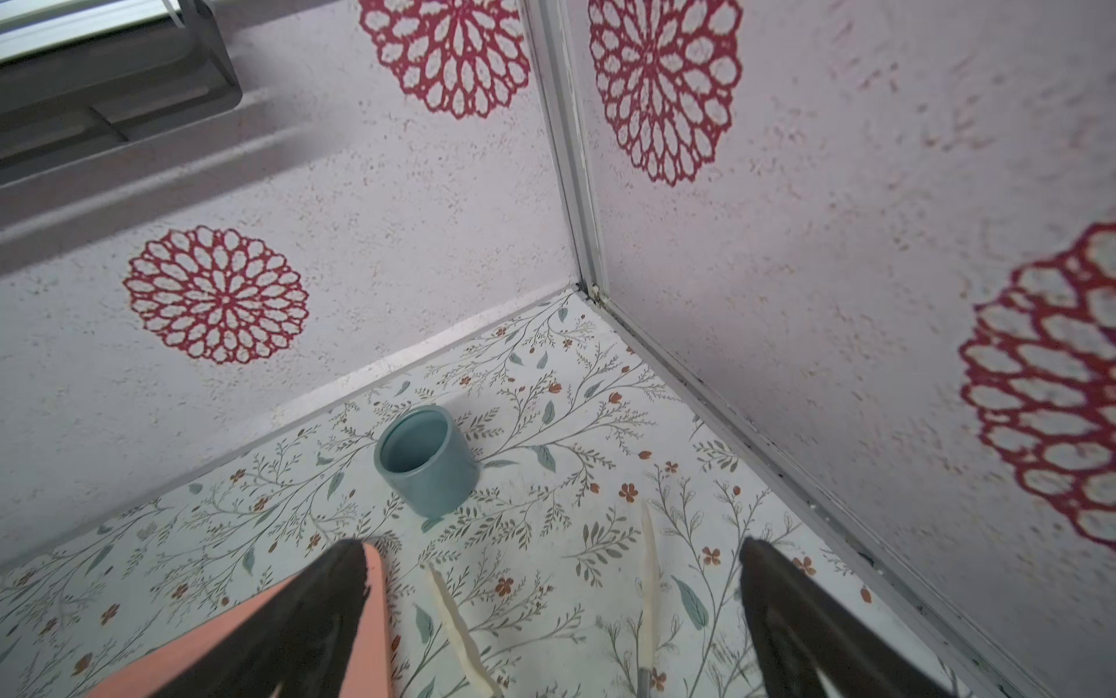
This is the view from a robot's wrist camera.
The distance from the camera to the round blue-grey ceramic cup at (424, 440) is 16 in.
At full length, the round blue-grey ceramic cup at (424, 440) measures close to 4 in.
